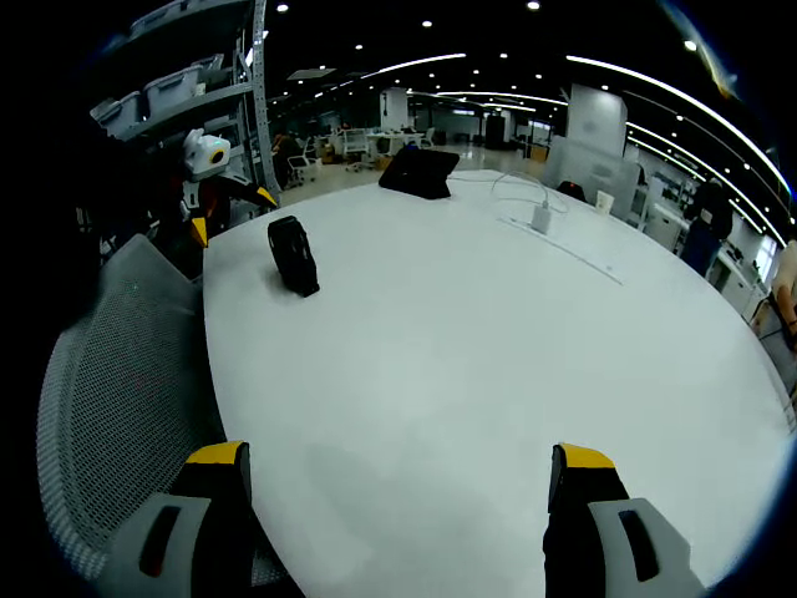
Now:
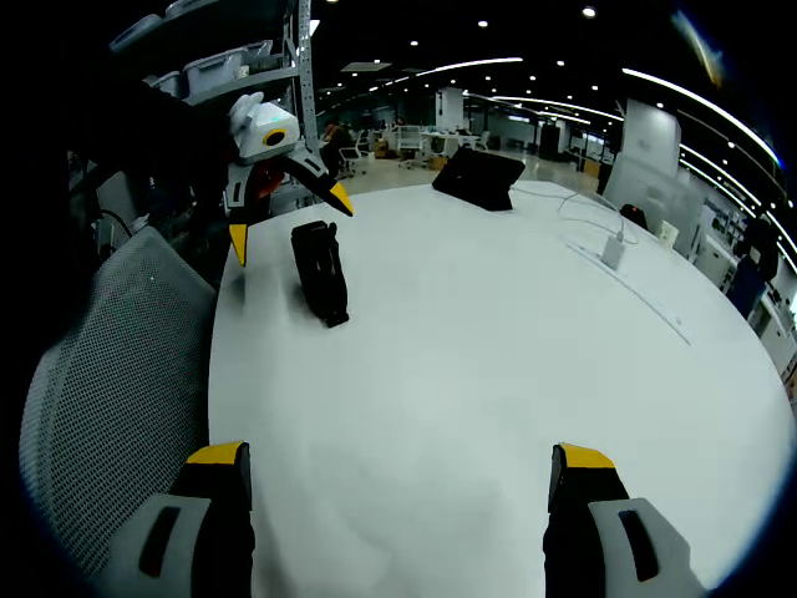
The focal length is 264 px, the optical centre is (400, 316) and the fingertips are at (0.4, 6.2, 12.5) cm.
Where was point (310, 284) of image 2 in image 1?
[287, 265]
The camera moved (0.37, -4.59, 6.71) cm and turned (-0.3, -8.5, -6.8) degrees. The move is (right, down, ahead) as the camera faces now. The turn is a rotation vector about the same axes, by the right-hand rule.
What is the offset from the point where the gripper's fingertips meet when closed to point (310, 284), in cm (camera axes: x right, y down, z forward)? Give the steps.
Match in image 1: (287, 265)
Lens distortion: too large to triangulate
Estimated depth ≈ 25.4 cm
Right of the camera ≈ -9.1 cm
Down from the camera ≈ -3.2 cm
Offset = (right, down, depth) − fingertips = (-9.1, -3.2, 25.4) − (0.4, 6.2, 12.5) = (-9.5, -9.4, 12.9) cm
Between the fingers? no
